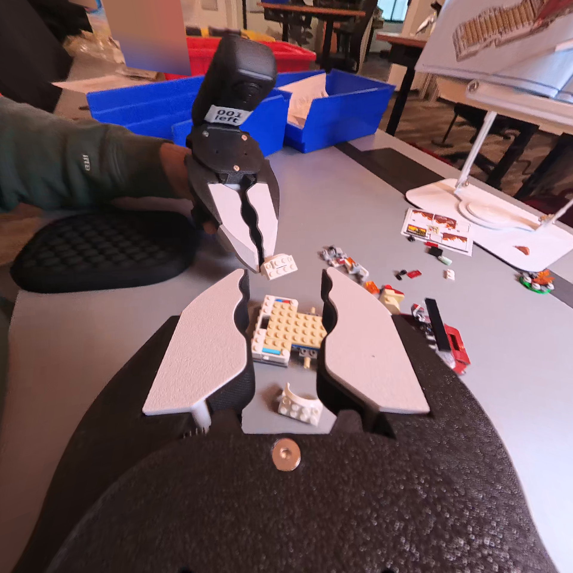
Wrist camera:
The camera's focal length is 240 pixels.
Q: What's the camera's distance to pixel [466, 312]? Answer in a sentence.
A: The camera is 271 millimeters from pixel [466, 312].
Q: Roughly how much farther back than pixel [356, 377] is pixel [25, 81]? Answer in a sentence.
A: Depth difference is 668 millimeters.
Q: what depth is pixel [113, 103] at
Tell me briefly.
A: 413 millimeters.
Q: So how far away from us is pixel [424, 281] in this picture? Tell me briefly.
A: Roughly 298 millimeters.
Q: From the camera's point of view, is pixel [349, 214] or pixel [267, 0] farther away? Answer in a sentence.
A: Pixel [267, 0], it's more distant.
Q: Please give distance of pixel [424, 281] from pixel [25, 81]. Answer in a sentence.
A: It's about 1235 millimeters.
